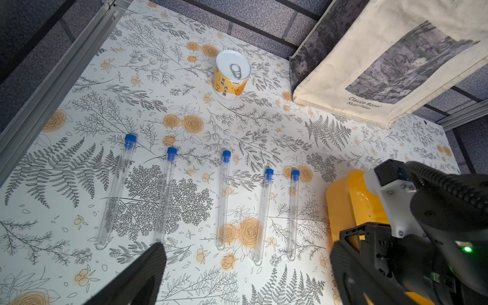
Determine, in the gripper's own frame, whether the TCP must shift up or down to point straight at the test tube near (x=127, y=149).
down
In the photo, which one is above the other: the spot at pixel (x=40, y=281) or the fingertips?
the fingertips
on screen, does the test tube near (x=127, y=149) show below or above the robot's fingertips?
above
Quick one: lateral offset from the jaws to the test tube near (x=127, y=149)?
left by 19.9 cm
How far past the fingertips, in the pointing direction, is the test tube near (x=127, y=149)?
19.6 cm
